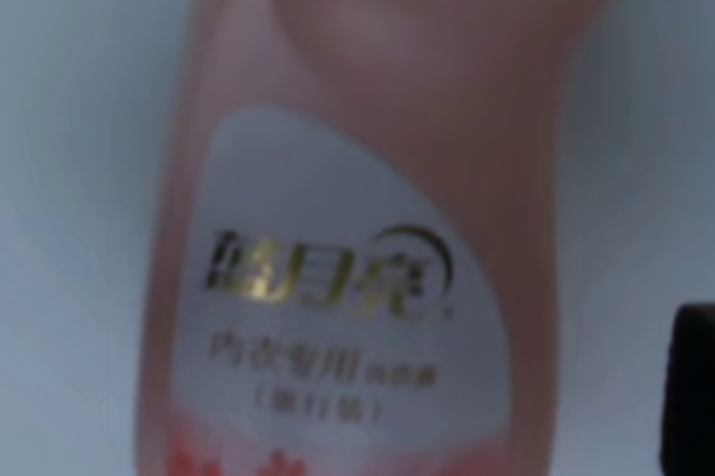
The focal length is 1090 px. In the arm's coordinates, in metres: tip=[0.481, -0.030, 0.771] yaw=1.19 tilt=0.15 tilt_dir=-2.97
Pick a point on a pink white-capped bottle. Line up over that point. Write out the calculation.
Pink white-capped bottle: at (370, 144)
Going straight down, the gripper lands at: (253, 304)
Offset right in the image ~ 0.014 m
Offset up in the image ~ 0.021 m
Image right, in the arm's axes = (cos(yaw), sin(yaw)) = (cos(1.19), sin(1.19)) = (0.372, 0.928)
Image up, in the arm's axes = (-sin(yaw), cos(yaw)) = (-0.928, 0.372)
Move = offset right * image right + offset up * image up = 0.014 * (0.372, 0.928) + 0.021 * (-0.928, 0.372) = (-0.014, 0.021) m
Target = tip + move = (0.481, -0.030) + (-0.014, 0.021) = (0.467, -0.009) m
Length of the move = sqrt((-0.014)**2 + 0.021**2) = 0.025 m
Lined up already (within 0.02 m)? 0.025 >= 0.02, so no
